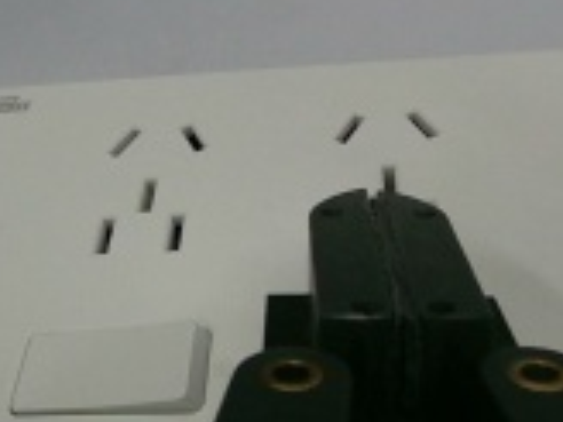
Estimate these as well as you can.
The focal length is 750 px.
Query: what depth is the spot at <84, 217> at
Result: 136 mm.
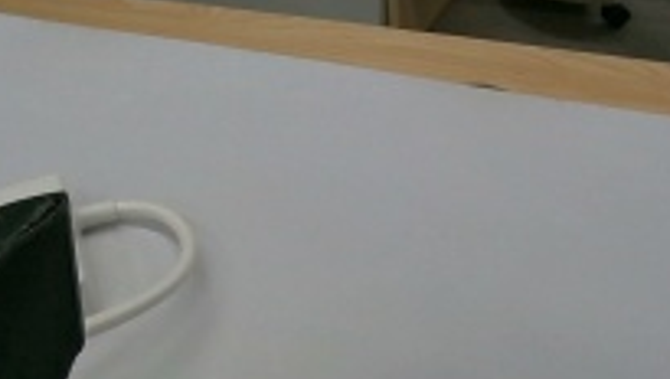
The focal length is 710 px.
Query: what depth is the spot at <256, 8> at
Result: 1636 mm.
